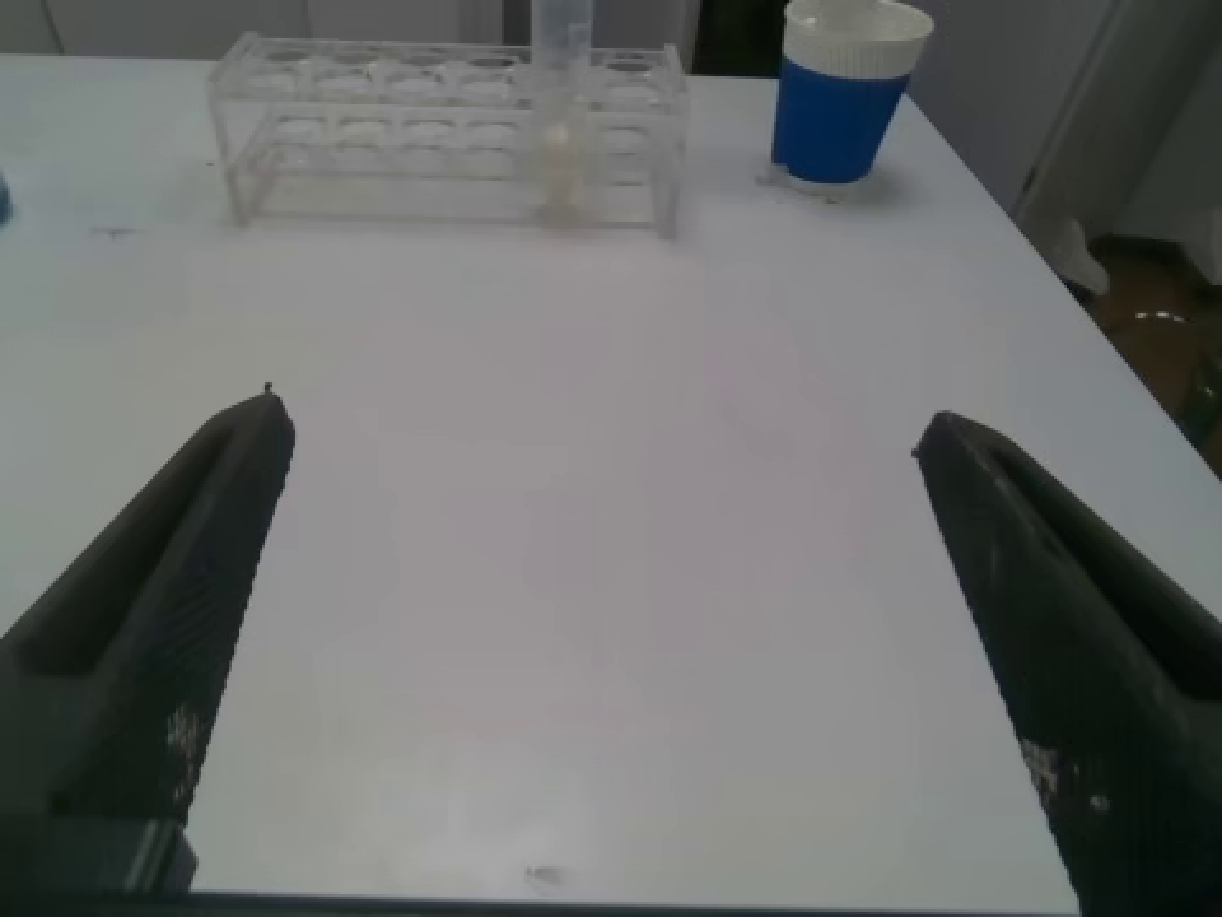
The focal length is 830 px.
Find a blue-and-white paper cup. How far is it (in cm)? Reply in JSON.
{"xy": [856, 39], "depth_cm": 42.1}
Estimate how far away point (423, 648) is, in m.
0.259
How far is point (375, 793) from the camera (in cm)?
22.7
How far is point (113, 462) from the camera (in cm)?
31.3
